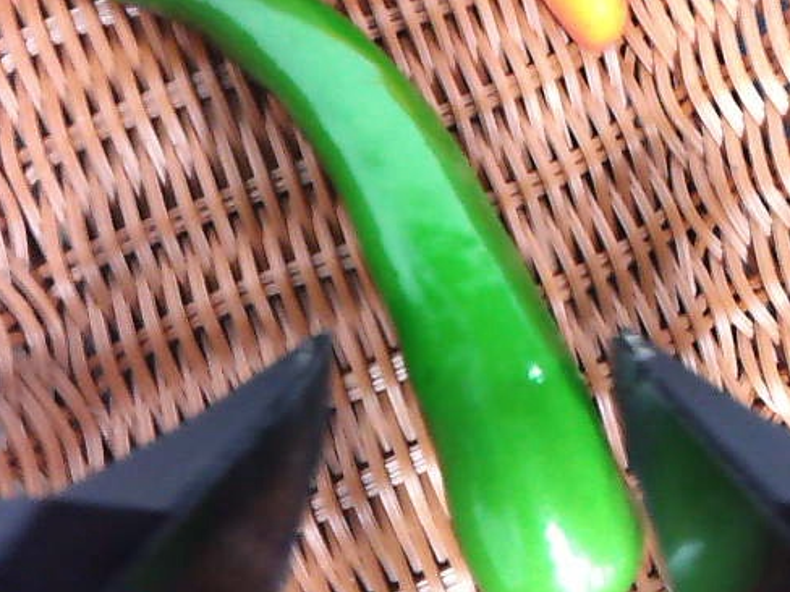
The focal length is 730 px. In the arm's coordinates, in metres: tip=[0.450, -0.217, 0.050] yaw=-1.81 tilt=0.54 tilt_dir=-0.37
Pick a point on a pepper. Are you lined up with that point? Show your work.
Pepper: at (415, 240)
Spot straight below the gripper: (473, 354)
Error right in the image ≈ -0.010 m
Error up in the image ≈ 0.019 m
Image right, in the arm's axes = (cos(yaw), sin(yaw)) = (cos(-1.81), sin(-1.81)) = (-0.237, -0.972)
Image up, in the arm's axes = (-sin(yaw), cos(yaw)) = (0.972, -0.237)
Move = error right × image right + error up × image up = -0.010 × (-0.237, -0.972) + 0.019 × (0.972, -0.237) = (0.021, 0.005) m
New position = tip + move = (0.450, -0.217) + (0.021, 0.005) = (0.471, -0.212) m
Distance to move = √(0.021² + 0.005²) = 0.022 m
Lined up (within 0.02 m)? 0.022 ≥ 0.02, so no
